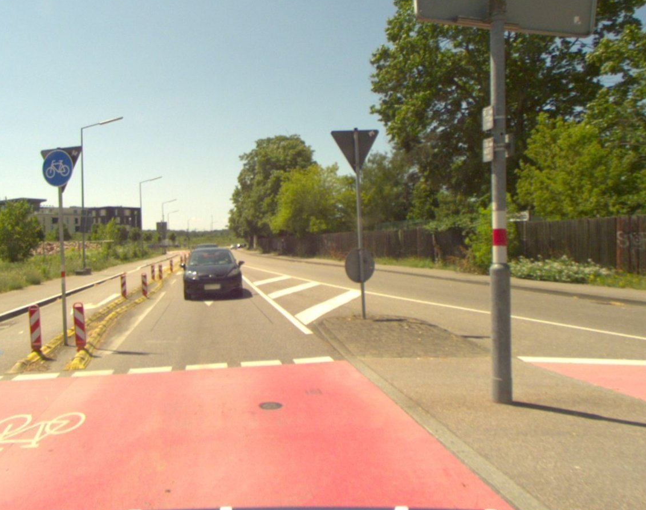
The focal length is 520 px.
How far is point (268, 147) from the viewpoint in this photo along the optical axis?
6225 cm

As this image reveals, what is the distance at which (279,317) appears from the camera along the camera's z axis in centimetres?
1095

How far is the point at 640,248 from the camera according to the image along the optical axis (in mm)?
16660

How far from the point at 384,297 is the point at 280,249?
44971mm

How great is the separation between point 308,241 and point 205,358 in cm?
4157

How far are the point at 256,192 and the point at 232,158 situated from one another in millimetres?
13969

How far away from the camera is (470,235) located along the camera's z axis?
24365 mm

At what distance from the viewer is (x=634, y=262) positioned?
16.8m

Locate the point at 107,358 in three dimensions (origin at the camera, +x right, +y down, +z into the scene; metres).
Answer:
(-3.34, 1.58, 7.47)

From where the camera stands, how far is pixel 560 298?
1563cm

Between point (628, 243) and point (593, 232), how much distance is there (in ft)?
4.14

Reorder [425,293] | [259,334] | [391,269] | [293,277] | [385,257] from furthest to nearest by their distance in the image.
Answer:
[385,257], [391,269], [293,277], [425,293], [259,334]

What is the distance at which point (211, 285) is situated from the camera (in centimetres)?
1379

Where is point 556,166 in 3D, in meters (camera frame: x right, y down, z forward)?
(8.65, -3.43, 22.18)

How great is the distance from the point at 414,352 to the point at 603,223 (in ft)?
42.1

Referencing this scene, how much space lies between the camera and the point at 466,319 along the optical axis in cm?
1109

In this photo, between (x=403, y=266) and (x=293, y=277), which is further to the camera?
(x=403, y=266)

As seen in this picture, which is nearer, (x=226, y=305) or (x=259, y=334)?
(x=259, y=334)

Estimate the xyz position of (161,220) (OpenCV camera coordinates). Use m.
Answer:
(-24.72, -5.13, 74.64)

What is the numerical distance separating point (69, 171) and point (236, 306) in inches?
252

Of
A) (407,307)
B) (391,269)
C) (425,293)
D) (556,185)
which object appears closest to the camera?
(407,307)

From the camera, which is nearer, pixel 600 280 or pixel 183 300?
pixel 183 300

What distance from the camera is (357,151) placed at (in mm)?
8986
